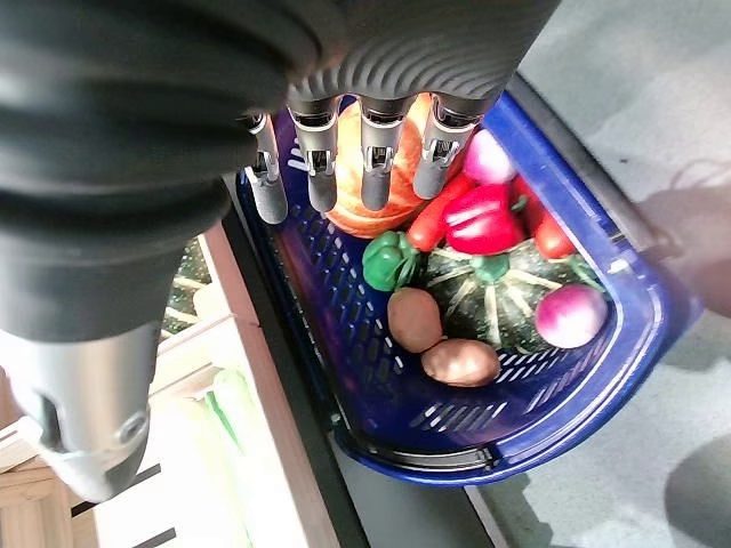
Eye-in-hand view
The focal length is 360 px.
Of point (596,134) and point (114,485), which lies nearer to the camera?
=> point (114,485)
What depth does the camera see point (240,260) at in centimetres? Round it. Leave out the unit.
=> 42
How far away does point (465,107) sit from the point where this was shot in centimetres? Round it. Leave out the unit.
=> 11
Distance of point (625,386) from the lens in centimetres? Round it. Leave out the unit.
=> 23
Let me know the depth of point (603,462). Give it in centimetres. Round it. Leave out the unit.
=> 60
At what distance from the camera does point (713,313) appear in centimetres? Round it. Leave out the unit.
=> 50
From point (625,386), how far is point (713,313) in centimetres? Round it. Leave out the unit.
=> 43
